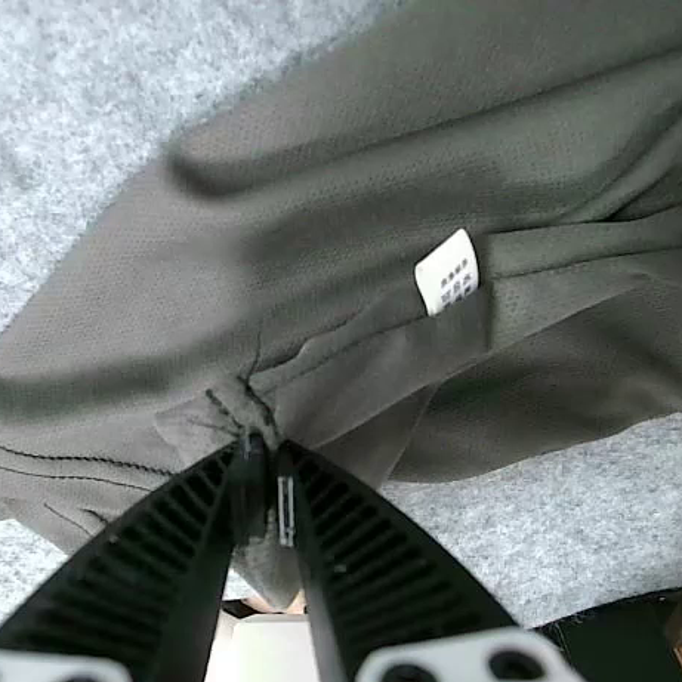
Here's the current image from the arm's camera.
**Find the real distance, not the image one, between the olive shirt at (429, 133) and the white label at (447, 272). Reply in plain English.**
Around 34 millimetres, point to point.

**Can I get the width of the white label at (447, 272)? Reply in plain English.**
Around 16 millimetres, I'd say.

